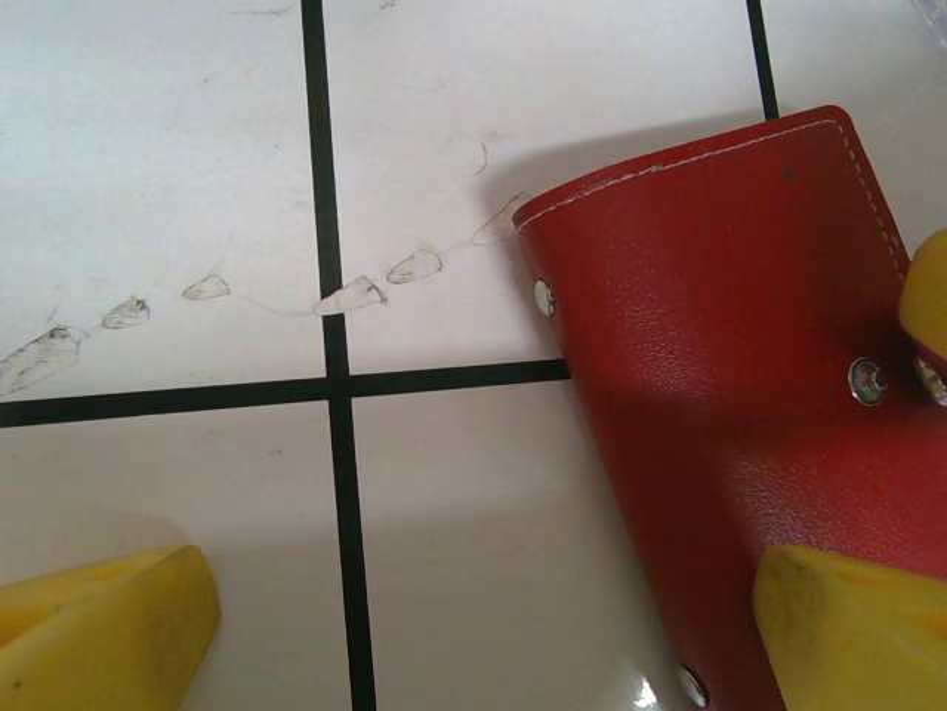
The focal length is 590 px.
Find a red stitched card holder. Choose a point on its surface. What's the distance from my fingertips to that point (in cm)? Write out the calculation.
Where the fingertips would meet: at (479, 572), depth ~ 9.4 cm
Red stitched card holder: at (742, 371), depth ~ 9.8 cm
Ahead = object depth - fingertip depth = 9.8 - 9.4 = 0.4 cm
Right of the fingertips ~ 4.4 cm
Down from the fingertips ~ -3.2 cm
Distance = sqrt(ahead**2 + right**2 + down**2) = sqrt(0.4**2 + 4.4**2 + (-3.2)**2) = 5.5 cm
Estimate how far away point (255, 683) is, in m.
0.093
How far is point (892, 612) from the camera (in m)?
0.068
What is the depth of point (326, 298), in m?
0.103
